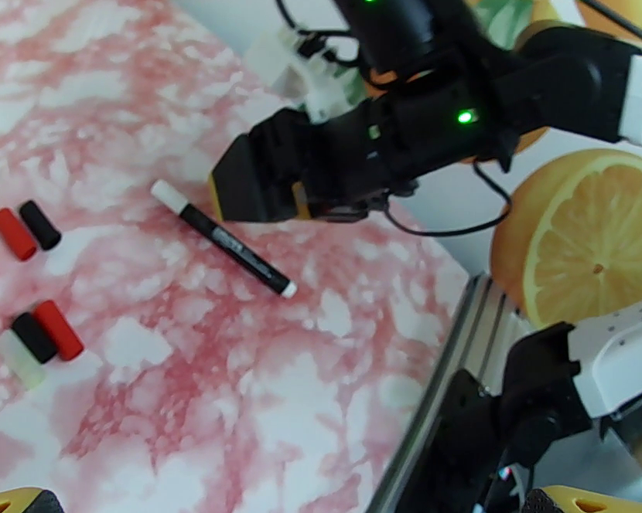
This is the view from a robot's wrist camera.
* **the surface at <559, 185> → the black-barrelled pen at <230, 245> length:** 426 mm
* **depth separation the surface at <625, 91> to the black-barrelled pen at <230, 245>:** 188 mm
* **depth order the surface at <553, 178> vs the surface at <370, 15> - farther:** The surface at <553, 178>
